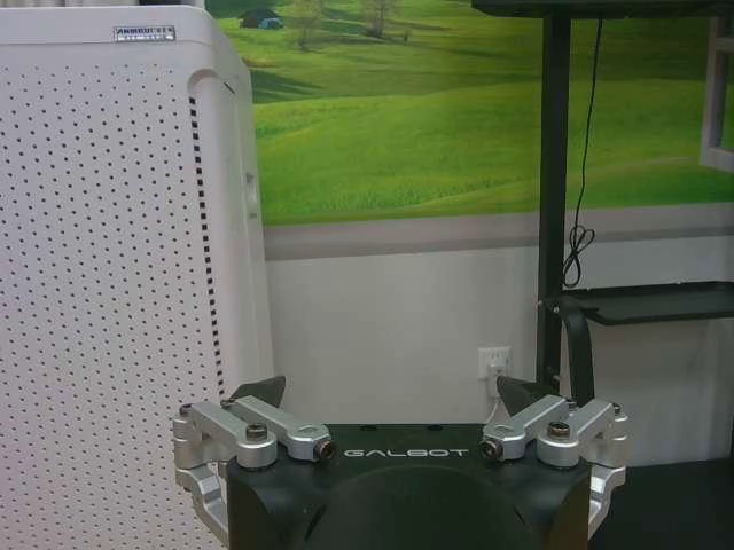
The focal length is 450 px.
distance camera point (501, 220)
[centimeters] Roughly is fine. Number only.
109
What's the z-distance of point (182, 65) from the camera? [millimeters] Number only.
524
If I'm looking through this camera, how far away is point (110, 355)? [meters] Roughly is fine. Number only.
0.58
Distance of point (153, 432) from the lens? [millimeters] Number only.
598
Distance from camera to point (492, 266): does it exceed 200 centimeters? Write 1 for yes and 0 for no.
0
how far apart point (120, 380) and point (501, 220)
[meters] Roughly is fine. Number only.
0.86
